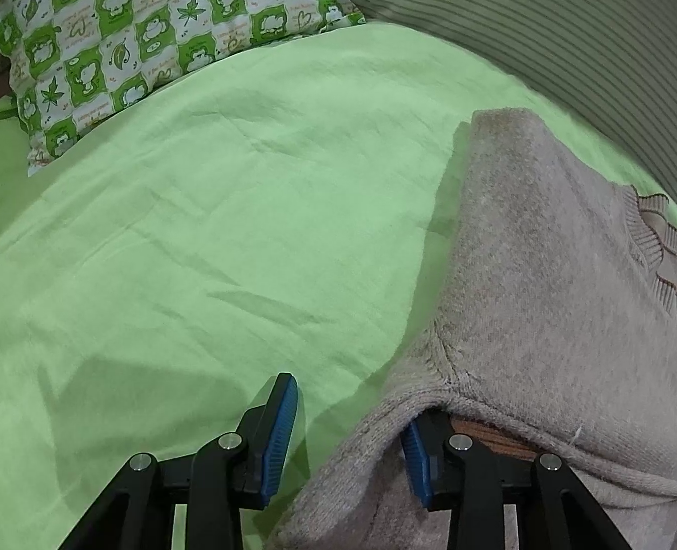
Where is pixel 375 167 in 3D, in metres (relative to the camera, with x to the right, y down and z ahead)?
(0.019, -0.058, 0.159)

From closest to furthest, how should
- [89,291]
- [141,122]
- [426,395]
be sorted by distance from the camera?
[426,395], [89,291], [141,122]

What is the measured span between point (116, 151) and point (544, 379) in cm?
28.7

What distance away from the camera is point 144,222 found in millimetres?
145

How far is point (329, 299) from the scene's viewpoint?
0.425ft

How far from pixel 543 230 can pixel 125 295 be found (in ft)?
0.686

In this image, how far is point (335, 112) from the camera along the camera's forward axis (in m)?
0.178

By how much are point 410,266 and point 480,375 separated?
58 millimetres

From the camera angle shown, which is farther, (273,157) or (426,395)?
(273,157)

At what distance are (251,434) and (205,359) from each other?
0.050 metres

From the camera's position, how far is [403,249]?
14.0cm

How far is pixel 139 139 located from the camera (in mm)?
176

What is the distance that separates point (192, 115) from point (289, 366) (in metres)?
0.187

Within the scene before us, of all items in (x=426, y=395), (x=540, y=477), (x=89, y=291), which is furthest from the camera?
(x=89, y=291)

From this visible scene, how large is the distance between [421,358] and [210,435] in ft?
0.287

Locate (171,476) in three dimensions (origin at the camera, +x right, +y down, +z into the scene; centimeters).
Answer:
(-4.6, 5.3, 6.1)

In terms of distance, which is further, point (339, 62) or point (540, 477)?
point (339, 62)

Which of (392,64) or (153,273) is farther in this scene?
(392,64)

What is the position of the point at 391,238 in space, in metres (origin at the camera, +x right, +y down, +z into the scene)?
(0.024, -0.017, 0.142)

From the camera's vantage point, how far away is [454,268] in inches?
4.81

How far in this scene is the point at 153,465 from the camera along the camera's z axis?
2.37 inches

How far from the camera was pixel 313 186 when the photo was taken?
0.155m

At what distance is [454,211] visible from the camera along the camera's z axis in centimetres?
15.0
